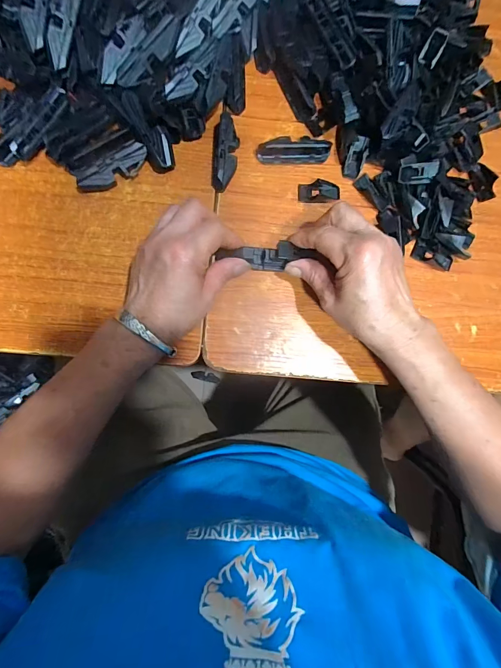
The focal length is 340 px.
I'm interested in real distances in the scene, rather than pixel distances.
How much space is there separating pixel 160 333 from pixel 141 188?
16.3 cm

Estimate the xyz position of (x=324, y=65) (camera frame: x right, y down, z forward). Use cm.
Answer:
(7.1, -26.0, 33.1)

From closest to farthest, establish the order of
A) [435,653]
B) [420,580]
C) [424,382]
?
[435,653] → [420,580] → [424,382]

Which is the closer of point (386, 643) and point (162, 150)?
point (386, 643)

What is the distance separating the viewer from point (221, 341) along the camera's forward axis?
0.332 metres

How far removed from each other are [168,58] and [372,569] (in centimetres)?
44.1

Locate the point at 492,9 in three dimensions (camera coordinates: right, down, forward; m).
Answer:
(0.280, -0.375, 0.394)

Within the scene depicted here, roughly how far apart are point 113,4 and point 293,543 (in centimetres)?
47.4

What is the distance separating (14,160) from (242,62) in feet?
0.810

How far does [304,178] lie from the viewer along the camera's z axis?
352 millimetres

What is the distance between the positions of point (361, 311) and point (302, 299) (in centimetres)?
8.5

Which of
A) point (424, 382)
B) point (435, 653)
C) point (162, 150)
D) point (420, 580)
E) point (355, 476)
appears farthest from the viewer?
point (355, 476)

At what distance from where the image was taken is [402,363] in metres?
0.275

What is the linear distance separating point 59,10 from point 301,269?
0.316m

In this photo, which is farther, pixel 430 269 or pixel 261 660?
pixel 430 269

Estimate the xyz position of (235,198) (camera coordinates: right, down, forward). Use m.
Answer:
(-0.015, -0.137, 0.347)

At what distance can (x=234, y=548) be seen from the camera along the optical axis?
0.234 metres

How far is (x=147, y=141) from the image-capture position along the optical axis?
0.326m

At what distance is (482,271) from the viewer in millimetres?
363

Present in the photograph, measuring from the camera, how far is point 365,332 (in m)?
0.276

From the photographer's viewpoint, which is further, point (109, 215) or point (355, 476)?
point (355, 476)

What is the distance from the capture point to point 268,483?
0.331 meters

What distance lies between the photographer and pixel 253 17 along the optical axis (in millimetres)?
338
